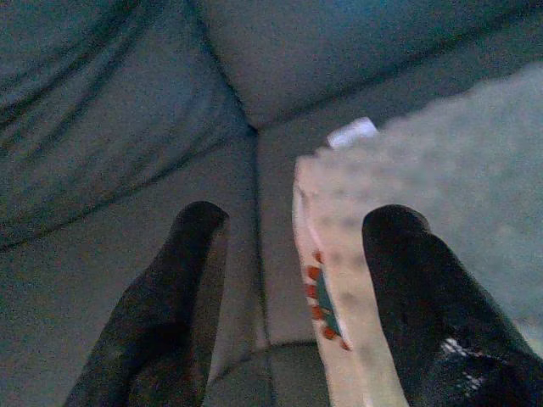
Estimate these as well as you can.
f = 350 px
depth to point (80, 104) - 15.6 inches
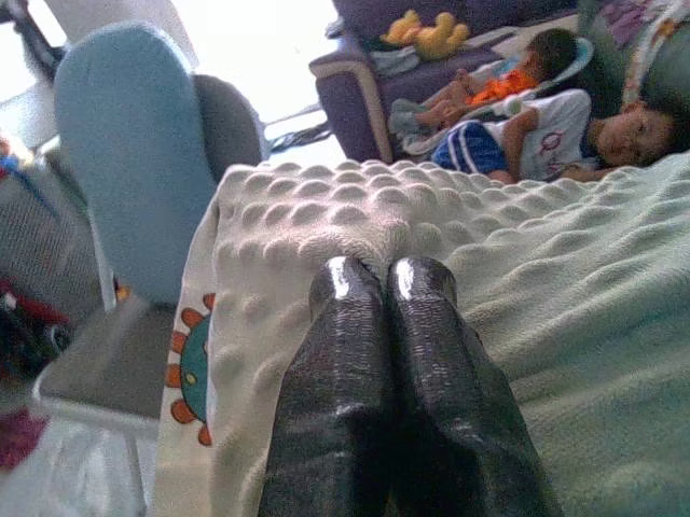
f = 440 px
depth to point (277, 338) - 4.4 inches
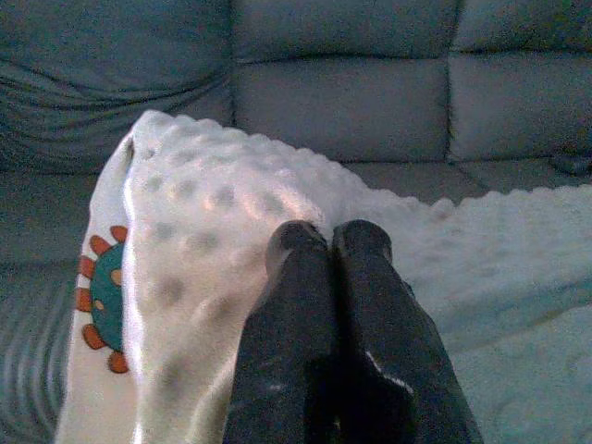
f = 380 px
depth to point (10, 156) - 31.2 inches
